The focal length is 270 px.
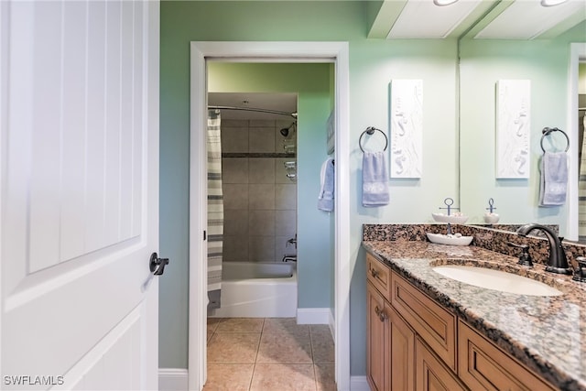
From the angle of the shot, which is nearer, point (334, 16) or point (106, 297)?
point (106, 297)

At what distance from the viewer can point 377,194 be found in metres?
1.58

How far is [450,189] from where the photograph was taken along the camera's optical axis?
65.4 inches

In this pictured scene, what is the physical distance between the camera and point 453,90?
1647 millimetres

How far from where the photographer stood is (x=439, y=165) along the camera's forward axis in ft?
5.45

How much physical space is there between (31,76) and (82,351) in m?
0.58

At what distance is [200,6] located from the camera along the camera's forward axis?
1640 millimetres

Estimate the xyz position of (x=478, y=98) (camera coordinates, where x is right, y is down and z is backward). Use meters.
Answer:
(1.06, -0.56, -1.54)

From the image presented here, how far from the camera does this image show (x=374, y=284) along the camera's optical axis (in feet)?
4.64

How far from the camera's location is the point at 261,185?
3.71m

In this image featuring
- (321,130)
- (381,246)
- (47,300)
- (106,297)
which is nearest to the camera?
(47,300)

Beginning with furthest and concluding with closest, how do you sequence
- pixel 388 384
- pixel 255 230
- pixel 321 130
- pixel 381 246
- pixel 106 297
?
pixel 255 230, pixel 321 130, pixel 381 246, pixel 388 384, pixel 106 297

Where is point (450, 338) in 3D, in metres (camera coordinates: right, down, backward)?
(0.45, 0.41, -0.77)

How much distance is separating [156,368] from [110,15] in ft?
3.82

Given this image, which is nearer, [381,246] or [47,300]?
[47,300]

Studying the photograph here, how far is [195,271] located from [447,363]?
1334 mm

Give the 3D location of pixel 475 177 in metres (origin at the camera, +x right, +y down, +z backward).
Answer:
(1.07, -0.11, -1.56)

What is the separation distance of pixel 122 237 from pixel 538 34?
193 cm

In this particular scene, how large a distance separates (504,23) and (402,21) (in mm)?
502

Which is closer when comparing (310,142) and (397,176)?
(397,176)

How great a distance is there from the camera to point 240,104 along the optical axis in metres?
2.97

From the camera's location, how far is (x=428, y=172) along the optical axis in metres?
1.66

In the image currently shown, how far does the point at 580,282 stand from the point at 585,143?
20.2 inches
